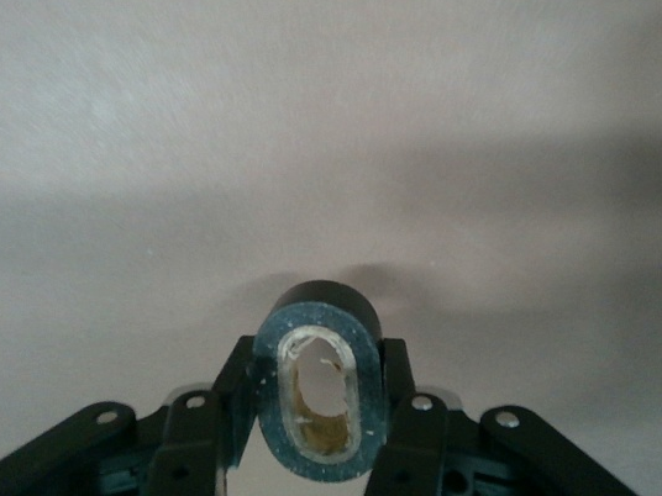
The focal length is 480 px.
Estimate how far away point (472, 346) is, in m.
0.186
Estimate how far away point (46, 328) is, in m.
0.188
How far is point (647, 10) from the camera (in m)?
0.166
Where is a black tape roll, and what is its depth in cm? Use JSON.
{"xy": [320, 447], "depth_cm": 14.3}
